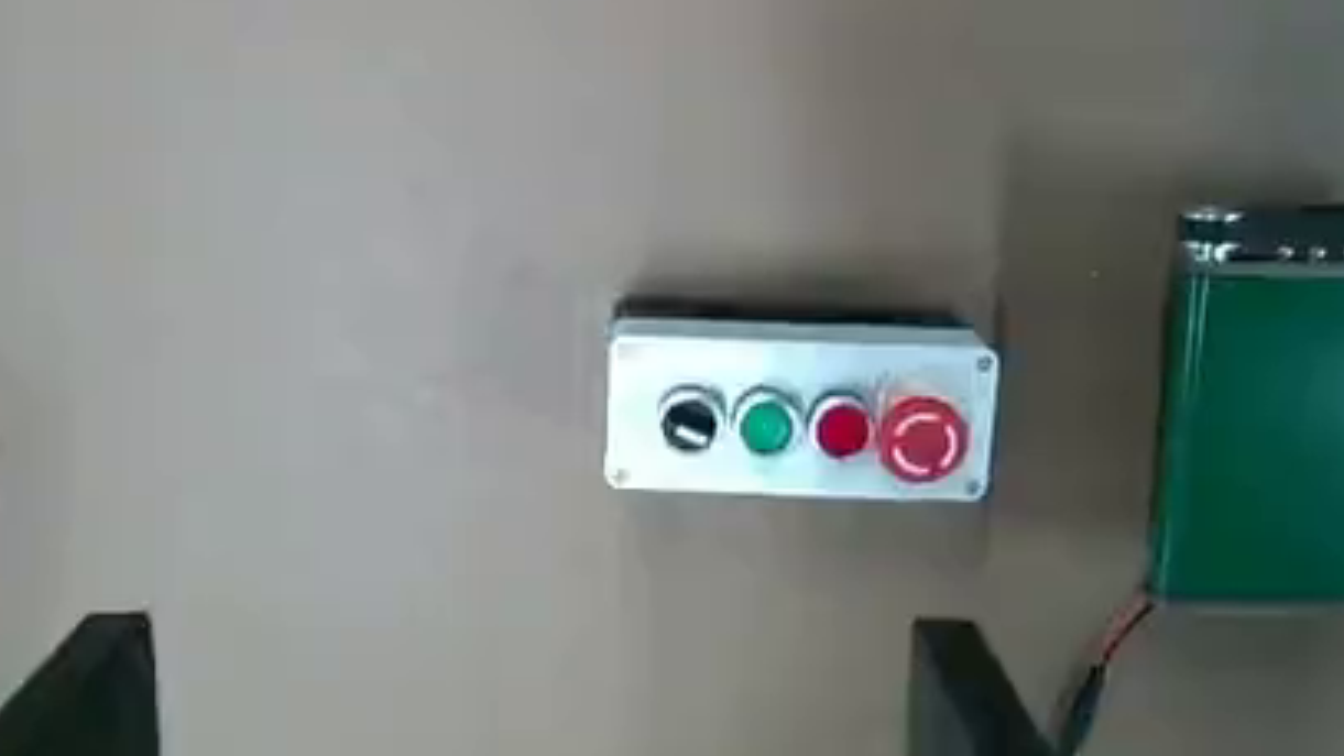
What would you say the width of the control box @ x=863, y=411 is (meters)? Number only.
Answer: 0.077
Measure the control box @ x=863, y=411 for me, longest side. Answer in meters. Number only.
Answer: 0.168
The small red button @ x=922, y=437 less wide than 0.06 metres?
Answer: yes
